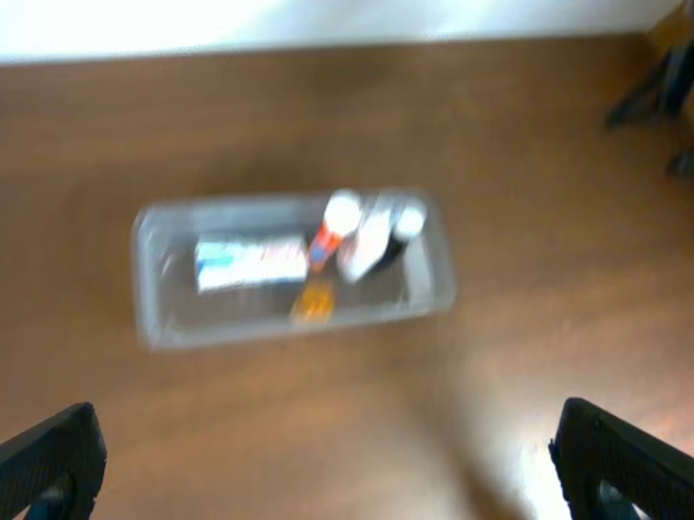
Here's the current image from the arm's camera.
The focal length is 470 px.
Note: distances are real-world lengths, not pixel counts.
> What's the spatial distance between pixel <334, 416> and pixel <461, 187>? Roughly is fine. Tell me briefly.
Roughly 36 cm.
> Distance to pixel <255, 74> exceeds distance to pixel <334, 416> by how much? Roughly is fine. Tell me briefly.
Roughly 11 cm farther from the camera.
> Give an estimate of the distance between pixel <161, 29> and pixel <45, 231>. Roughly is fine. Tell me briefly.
Estimated: 29 cm.
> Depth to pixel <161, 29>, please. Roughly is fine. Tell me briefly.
58 cm from the camera.
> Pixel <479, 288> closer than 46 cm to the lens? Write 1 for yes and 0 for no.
0
